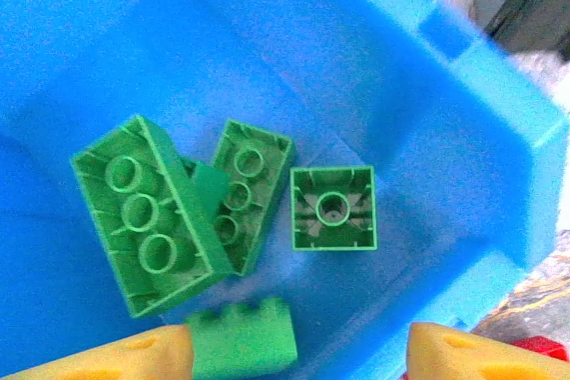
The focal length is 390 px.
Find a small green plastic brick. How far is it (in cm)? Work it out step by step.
Pixel: (332, 198)
Endpoints: (292, 210), (375, 207)
Size in pixels = √((375 − 292)² + (210 − 207)²) = 83 px
Actual size ≈ 3.2 cm
Distance = focal length × actual size ÷ size in pixels = 390 × 3.2 ÷ 83 = 15.0 cm
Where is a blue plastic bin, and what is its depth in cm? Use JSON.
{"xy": [332, 53], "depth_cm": 12.8}
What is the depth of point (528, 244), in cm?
11.1
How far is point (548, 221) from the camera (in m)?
0.107
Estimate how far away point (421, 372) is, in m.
0.083
